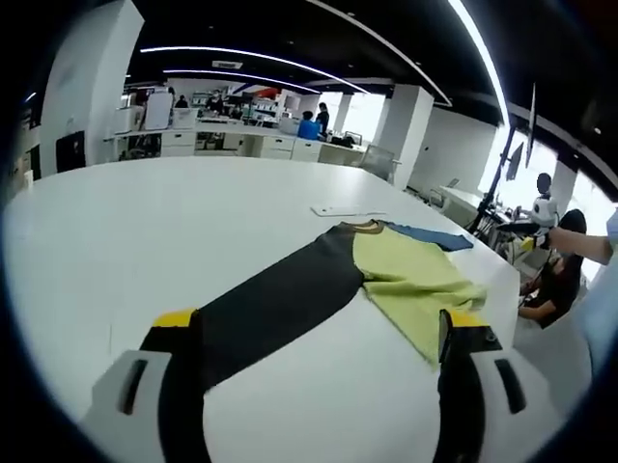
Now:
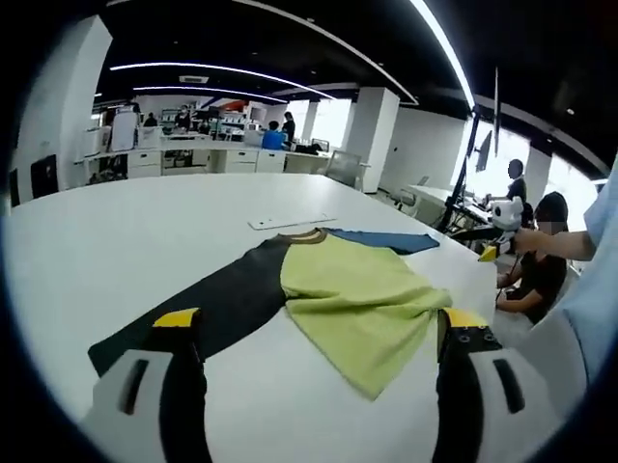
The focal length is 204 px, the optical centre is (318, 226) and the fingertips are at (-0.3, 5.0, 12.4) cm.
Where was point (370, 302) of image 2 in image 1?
[429, 288]
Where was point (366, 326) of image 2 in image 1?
[426, 308]
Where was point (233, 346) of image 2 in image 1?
[324, 322]
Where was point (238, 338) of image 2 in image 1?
[328, 314]
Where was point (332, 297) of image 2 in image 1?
[401, 281]
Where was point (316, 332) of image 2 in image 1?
[391, 310]
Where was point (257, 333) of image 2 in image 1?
[343, 310]
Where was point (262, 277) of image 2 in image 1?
[339, 260]
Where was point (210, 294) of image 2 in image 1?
[294, 274]
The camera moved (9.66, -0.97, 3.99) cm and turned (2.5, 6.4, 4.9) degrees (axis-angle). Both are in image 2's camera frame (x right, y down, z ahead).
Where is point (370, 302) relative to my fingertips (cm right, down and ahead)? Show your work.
Match in image 1: (429, 288)
Lens distortion: too large to triangulate
Estimated depth: about 31.3 cm
Right of the camera: about 8.6 cm
Down from the camera: about 12.5 cm
Offset = (right, down, depth) - fingertips = (8.6, 12.5, 31.3) - (-0.3, 5.0, 12.4) = (8.9, 7.5, 18.9) cm
Would closing now pinch that exact spot? no
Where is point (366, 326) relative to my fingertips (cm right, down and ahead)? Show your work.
Match in image 1: (426, 308)
Lens distortion: too large to triangulate
Estimated depth: about 27.5 cm
Right of the camera: about 7.2 cm
Down from the camera: about 15.0 cm
Offset = (right, down, depth) - fingertips = (7.2, 15.0, 27.5) - (-0.3, 5.0, 12.4) = (7.5, 10.0, 15.1) cm
Would closing now pinch that exact spot? no
